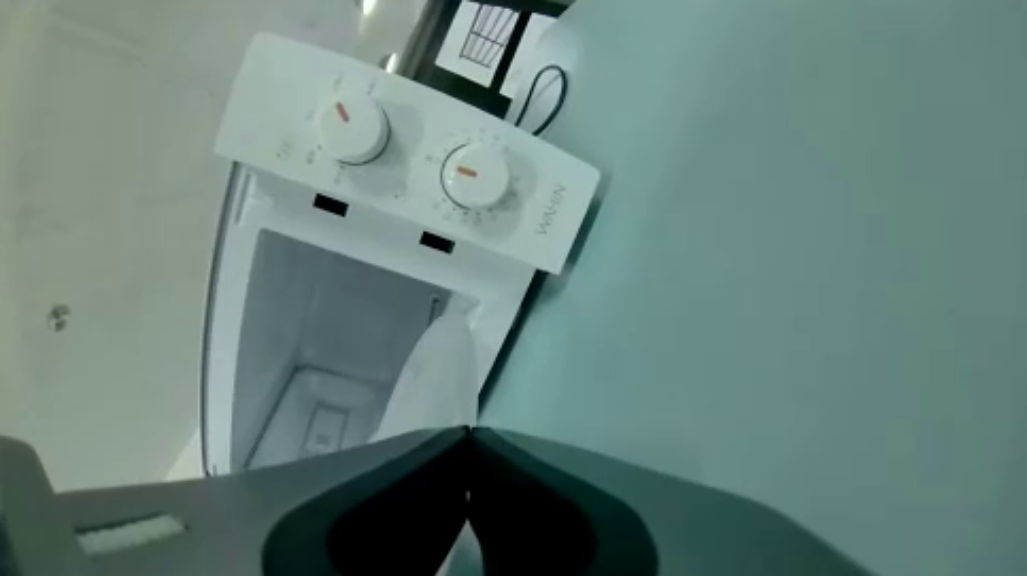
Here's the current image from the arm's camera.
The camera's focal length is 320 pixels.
the control panel width - 8.5 cm
camera range to the control panel - 19.6 cm
